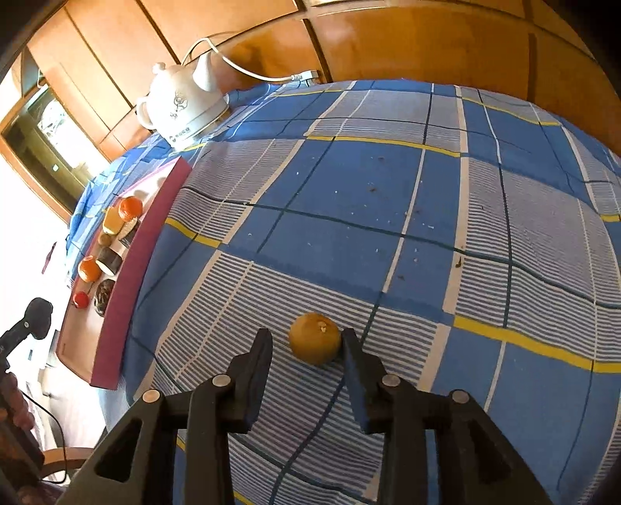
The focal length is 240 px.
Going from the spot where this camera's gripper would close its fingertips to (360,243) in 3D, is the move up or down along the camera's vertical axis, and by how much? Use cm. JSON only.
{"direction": "up", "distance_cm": 5.5}

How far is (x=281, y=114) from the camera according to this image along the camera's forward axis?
0.293 metres

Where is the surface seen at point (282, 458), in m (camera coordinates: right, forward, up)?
(-0.012, 0.096, -0.098)

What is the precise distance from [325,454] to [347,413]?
0.025 metres

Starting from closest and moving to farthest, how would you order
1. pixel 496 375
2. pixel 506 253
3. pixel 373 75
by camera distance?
pixel 496 375, pixel 506 253, pixel 373 75

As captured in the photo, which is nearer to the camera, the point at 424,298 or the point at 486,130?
the point at 424,298

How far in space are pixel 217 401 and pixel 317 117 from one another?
1.024ft

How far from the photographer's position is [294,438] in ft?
0.334

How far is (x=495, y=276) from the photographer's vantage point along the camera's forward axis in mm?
110

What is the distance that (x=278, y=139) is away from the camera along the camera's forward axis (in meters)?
0.254

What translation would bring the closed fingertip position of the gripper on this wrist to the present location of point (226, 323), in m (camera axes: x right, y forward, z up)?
(-0.054, 0.021, 0.002)

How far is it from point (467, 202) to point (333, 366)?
0.147 metres

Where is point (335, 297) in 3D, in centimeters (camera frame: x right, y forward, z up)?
(1.7, 13.9, -1.5)

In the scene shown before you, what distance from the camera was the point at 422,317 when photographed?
0.383ft

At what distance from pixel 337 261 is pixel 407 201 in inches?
2.78

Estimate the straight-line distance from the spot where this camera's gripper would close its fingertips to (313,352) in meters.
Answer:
0.019

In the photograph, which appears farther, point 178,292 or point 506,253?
point 178,292

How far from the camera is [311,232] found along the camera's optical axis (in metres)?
0.170

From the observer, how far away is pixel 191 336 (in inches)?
5.98

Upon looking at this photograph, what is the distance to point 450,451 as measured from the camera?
1.75 inches

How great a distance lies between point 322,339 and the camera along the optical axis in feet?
0.361

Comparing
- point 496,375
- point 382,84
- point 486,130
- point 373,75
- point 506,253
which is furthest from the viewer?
point 373,75

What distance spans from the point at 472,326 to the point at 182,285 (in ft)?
0.683

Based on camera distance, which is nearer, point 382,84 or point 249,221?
point 249,221

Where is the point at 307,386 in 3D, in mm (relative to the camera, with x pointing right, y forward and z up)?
(1, 117, -61)

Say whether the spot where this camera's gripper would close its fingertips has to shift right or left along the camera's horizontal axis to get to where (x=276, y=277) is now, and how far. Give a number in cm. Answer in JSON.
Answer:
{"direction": "left", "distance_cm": 2.0}

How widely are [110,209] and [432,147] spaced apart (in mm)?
449
